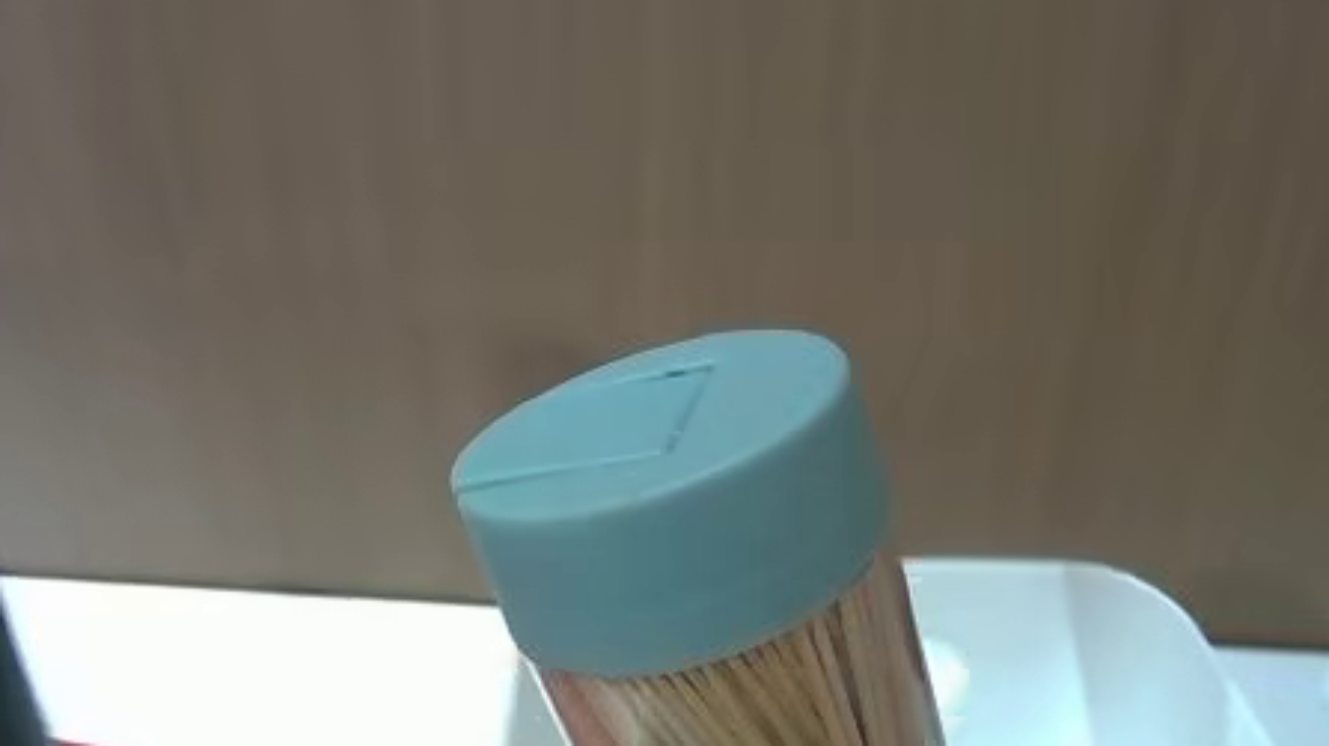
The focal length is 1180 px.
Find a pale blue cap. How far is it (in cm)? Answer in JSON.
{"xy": [670, 506], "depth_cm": 11.0}
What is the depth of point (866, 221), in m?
0.414
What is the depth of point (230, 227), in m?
0.422
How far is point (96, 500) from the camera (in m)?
0.490
